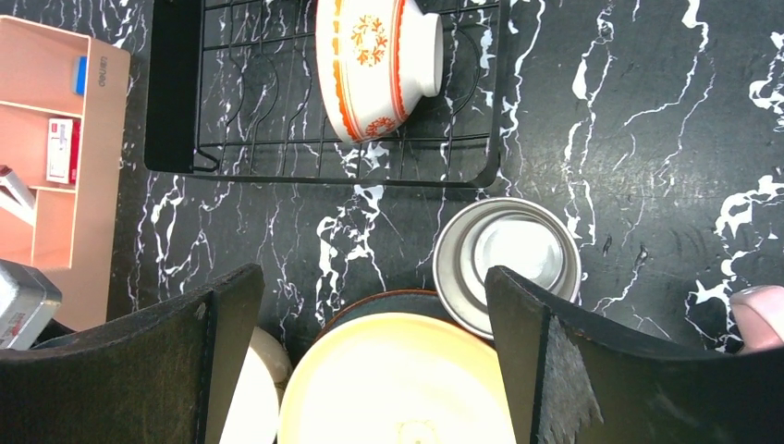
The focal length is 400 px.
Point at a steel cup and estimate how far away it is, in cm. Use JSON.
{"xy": [508, 249], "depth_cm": 23.9}
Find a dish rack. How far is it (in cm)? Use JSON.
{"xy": [323, 175], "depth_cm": 35.3}
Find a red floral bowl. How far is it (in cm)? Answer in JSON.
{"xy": [370, 65], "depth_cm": 22.1}
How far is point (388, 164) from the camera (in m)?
0.329
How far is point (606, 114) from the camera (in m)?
0.268
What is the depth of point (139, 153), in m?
0.443
